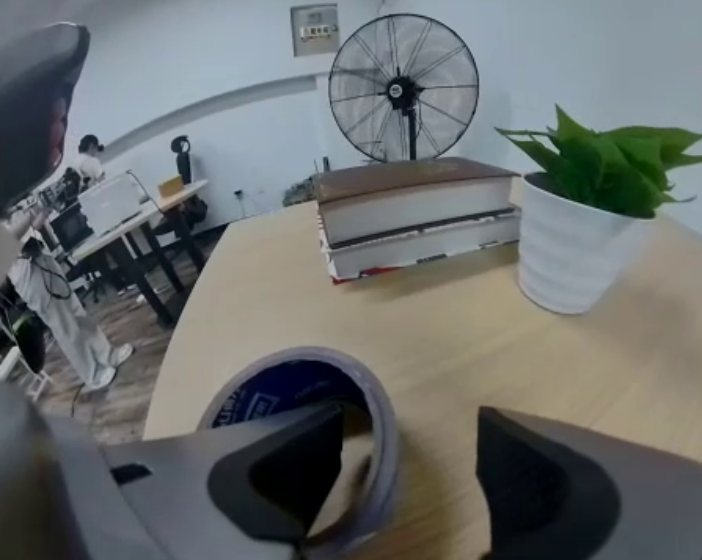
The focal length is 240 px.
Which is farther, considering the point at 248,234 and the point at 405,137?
the point at 405,137

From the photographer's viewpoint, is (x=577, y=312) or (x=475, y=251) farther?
(x=475, y=251)

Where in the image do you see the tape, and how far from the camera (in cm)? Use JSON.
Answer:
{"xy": [383, 443], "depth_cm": 7.3}

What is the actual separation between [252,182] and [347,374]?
9.404ft

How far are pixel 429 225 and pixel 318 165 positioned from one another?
8.651 feet

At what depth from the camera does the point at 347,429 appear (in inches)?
4.74

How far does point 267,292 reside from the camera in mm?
249

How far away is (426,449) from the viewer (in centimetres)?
10.0

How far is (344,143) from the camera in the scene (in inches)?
95.53

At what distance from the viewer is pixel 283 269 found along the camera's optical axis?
0.28m

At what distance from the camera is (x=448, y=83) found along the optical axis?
2.875ft

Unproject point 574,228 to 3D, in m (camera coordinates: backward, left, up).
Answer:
(-0.105, -0.134, 0.035)

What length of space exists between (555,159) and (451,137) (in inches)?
44.35

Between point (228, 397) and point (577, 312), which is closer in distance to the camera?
point (228, 397)

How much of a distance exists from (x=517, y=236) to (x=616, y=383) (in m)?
0.20

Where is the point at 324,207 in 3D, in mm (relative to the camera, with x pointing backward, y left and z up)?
(-202, 24, 61)

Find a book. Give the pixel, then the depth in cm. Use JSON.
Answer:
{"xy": [409, 212], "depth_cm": 21.7}

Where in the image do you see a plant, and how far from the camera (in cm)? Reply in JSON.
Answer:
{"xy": [589, 198], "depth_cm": 11.5}

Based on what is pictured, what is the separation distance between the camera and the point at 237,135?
222.8cm

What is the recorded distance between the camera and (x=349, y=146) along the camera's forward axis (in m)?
2.45
